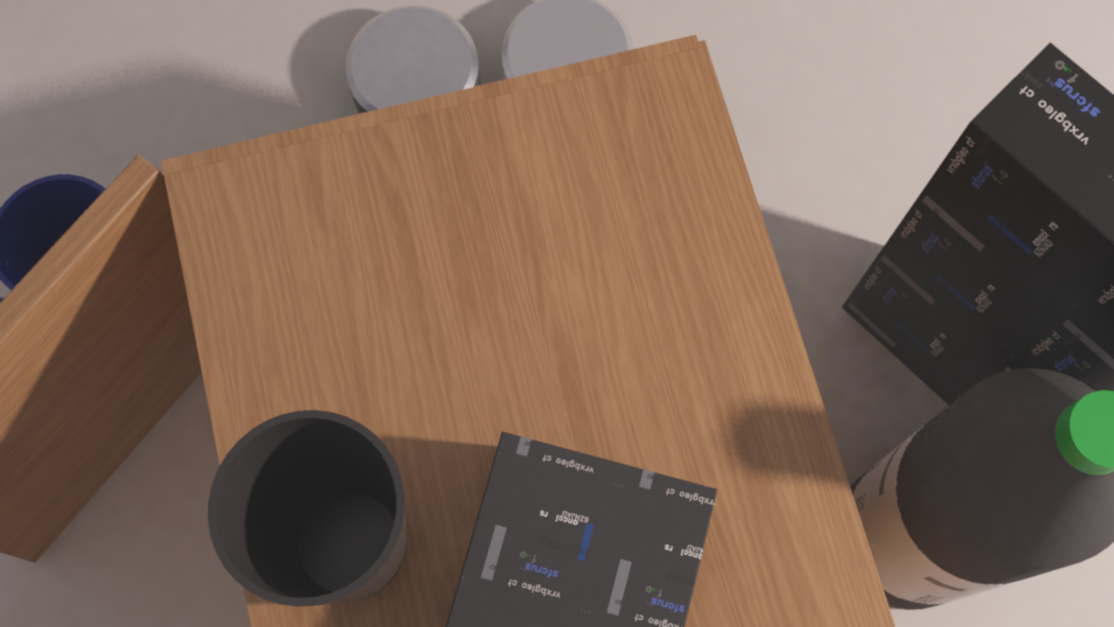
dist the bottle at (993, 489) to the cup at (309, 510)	11 inches
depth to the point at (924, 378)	33 inches
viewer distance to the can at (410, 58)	34 inches
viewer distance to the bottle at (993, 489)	22 inches
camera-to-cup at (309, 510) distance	23 inches
